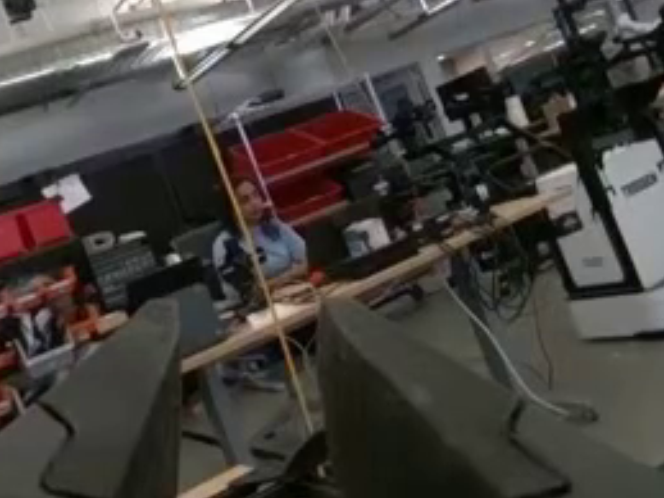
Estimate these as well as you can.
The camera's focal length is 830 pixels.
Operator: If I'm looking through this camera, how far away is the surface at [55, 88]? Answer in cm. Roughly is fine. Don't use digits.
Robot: Four hundred eighty-three centimetres
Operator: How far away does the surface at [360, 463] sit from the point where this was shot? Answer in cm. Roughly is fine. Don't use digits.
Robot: Nine centimetres
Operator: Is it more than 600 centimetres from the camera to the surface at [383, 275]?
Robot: No
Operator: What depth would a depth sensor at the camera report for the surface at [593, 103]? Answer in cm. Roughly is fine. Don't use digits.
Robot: Three hundred seventy-four centimetres
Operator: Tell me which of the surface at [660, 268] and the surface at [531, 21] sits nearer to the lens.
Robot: The surface at [660, 268]
